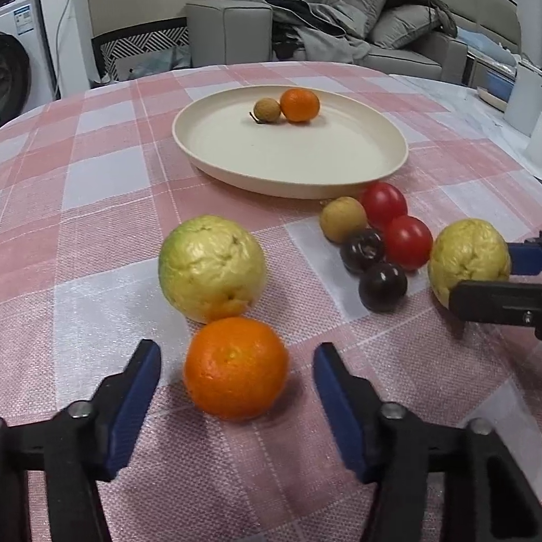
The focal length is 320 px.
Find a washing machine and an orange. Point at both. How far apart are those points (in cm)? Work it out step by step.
Washing machine: pixel (3, 63), depth ≈ 83.6 cm
Orange: pixel (237, 359), depth ≈ 10.8 cm
Offset in the image plane ≈ 126.2 cm
Depth offset = 83.6 - 10.8 = 72.8 cm
Distance = √(offset in the image plane² + depth offset²) = √(126.2² + 72.8²) = 145.7 cm
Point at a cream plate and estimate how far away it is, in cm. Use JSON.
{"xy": [349, 147], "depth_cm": 26.3}
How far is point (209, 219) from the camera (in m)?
0.14
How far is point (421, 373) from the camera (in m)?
0.13
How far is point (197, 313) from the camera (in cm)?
12.8
